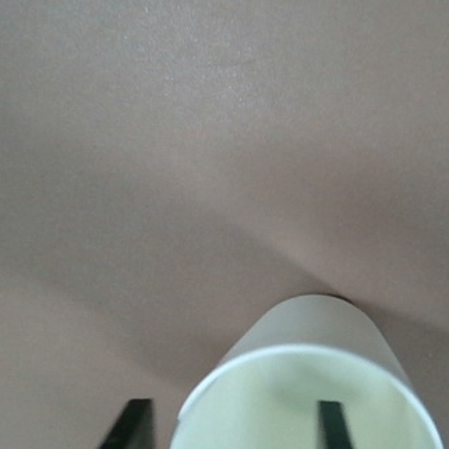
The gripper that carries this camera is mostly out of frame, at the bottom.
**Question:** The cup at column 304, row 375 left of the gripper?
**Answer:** No.

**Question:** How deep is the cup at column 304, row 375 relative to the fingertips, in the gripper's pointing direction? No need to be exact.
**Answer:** Approximately 6 centimeters.

